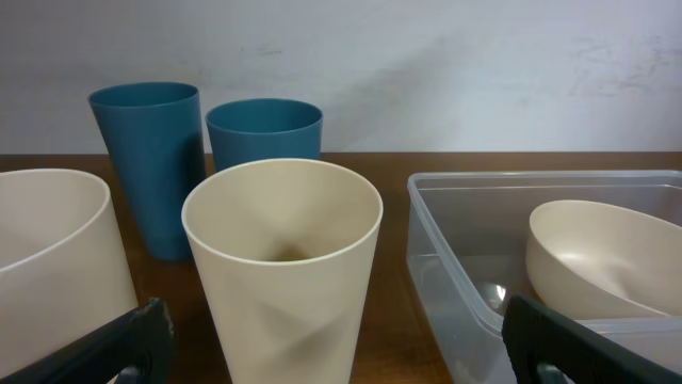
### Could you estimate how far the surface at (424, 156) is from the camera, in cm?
65

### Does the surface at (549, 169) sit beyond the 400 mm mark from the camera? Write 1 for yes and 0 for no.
1

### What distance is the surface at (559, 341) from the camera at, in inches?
3

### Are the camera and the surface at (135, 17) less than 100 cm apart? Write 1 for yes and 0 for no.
1

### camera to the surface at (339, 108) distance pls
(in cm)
61

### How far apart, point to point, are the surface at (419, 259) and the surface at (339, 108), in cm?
36

